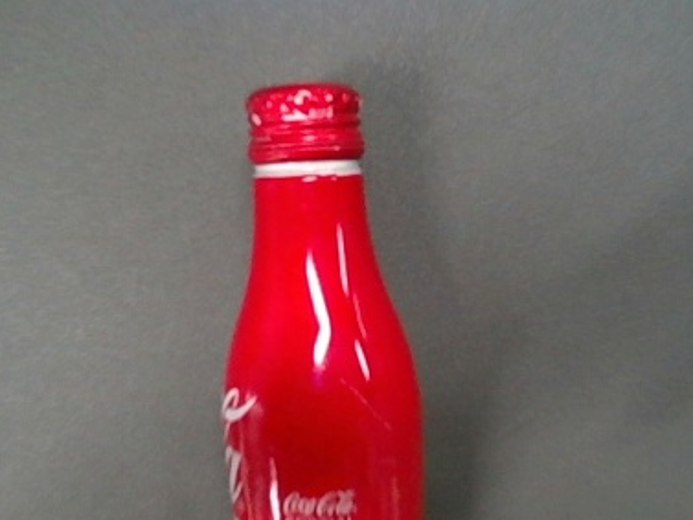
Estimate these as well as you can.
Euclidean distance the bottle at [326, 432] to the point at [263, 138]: 2.6 in
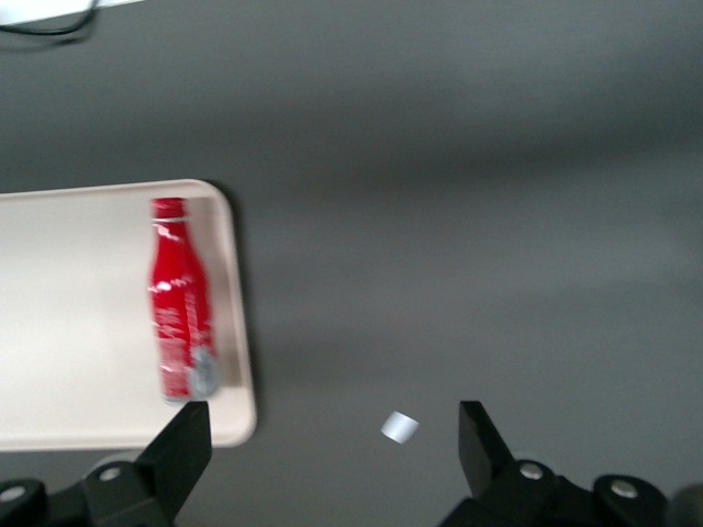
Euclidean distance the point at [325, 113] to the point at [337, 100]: 0.6 in
